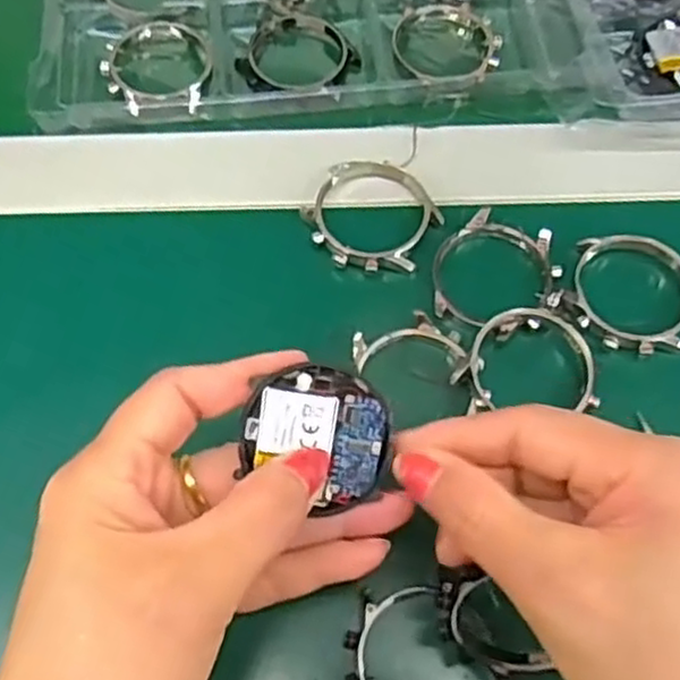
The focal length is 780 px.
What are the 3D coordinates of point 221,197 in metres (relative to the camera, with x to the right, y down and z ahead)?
(-0.050, -0.060, 0.332)

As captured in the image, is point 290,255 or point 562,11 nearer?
point 290,255

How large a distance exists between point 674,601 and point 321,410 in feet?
0.327

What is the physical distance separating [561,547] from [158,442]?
107 millimetres

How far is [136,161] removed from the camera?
341 millimetres

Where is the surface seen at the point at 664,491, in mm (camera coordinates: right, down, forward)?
(77, 36, 187)

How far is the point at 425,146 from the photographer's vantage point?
1.112 feet

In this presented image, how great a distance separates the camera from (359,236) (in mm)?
319

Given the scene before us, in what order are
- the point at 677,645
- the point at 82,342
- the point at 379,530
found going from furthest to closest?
the point at 82,342 → the point at 379,530 → the point at 677,645

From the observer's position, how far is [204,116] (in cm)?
35.7

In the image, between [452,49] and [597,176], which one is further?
[452,49]

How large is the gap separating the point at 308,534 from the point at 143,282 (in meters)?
0.141

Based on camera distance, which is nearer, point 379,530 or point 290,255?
point 379,530

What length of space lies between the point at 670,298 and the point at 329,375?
163 mm

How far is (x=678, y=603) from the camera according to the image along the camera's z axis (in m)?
0.178

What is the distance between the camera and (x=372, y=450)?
0.728 feet

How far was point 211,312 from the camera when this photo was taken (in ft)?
1.034

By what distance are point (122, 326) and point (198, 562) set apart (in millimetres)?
147

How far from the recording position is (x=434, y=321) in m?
0.298

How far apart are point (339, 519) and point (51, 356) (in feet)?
0.464

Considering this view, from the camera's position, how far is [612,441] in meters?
0.198

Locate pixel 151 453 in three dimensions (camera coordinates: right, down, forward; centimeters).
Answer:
(-5.0, 3.0, 20.8)

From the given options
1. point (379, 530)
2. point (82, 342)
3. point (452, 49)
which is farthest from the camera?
point (452, 49)
